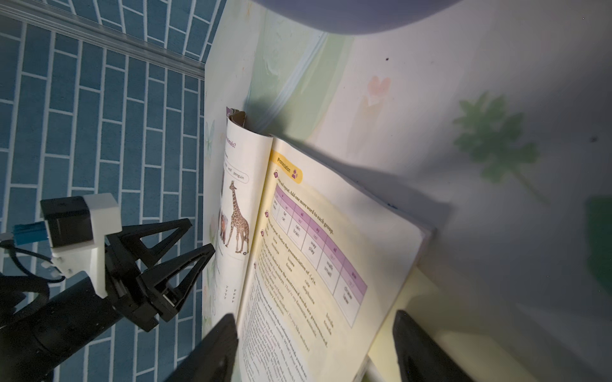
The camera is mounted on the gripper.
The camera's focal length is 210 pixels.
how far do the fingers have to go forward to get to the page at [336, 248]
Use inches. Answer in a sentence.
Only counting the approach direction, the page at [336, 248] is forward of the fingertip plane by 2.0 in.
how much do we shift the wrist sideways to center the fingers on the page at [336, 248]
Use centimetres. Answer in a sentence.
Laterally, the page at [336, 248] lies away from the gripper tips by 1.8 cm to the right.
